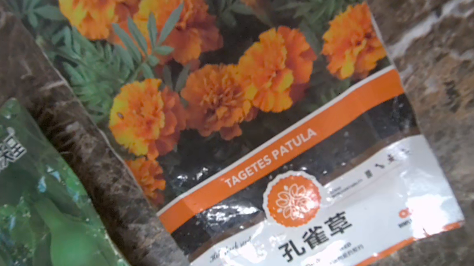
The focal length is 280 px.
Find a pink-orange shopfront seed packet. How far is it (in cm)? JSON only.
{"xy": [201, 25], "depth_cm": 10.8}
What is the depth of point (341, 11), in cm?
10.2
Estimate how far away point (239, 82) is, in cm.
11.2
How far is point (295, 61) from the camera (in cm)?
10.8
